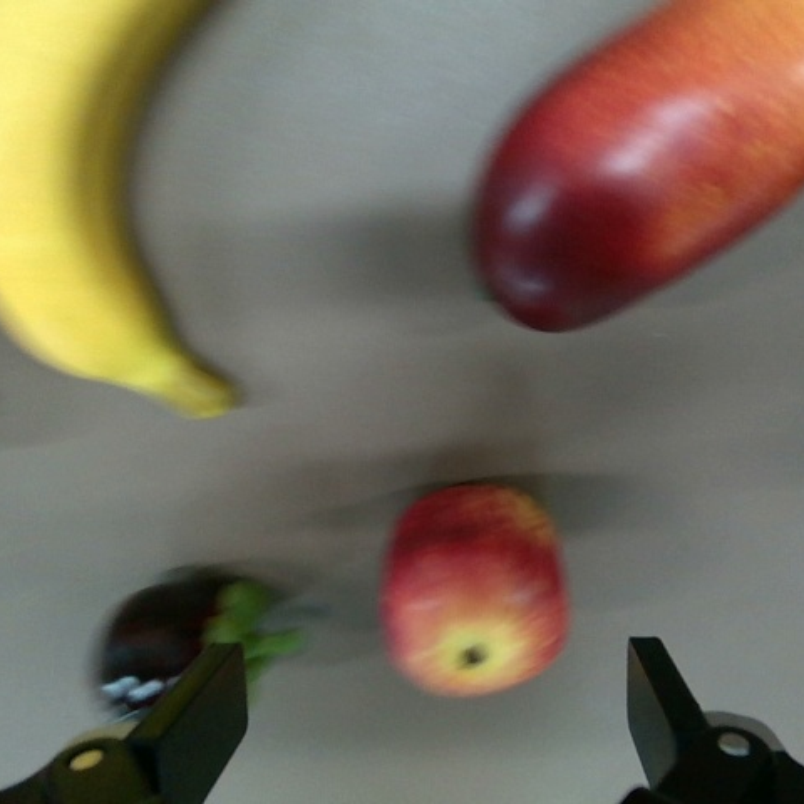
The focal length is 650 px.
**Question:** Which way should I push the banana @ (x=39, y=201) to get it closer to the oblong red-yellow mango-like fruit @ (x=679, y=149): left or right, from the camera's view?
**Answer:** Right.

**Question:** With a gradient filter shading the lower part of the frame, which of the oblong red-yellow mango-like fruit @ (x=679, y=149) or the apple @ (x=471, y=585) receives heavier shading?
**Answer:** The apple.

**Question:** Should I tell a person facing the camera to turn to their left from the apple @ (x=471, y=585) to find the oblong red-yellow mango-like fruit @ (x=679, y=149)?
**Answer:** Yes.

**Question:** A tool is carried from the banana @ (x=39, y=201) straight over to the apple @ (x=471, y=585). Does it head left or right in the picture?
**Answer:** Right.

